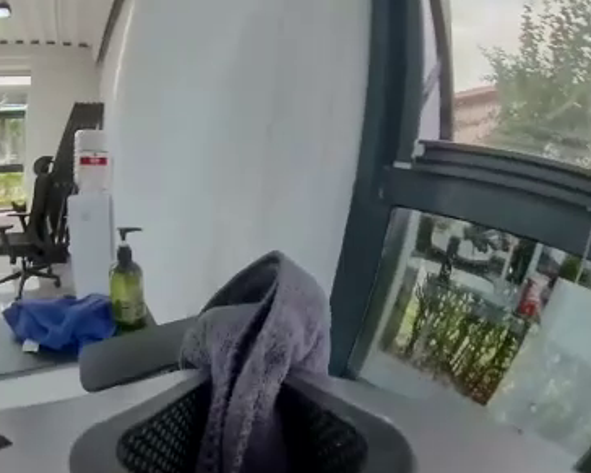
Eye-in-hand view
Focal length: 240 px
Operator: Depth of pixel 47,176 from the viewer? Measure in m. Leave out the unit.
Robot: 1.356
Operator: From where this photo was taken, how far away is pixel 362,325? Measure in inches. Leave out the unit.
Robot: 24.8
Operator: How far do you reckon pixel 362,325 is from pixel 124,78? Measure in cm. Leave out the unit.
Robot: 170.5
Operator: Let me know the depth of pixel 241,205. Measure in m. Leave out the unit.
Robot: 0.347
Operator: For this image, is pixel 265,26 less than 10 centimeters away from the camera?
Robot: no
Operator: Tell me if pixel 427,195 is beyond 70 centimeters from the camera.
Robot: no
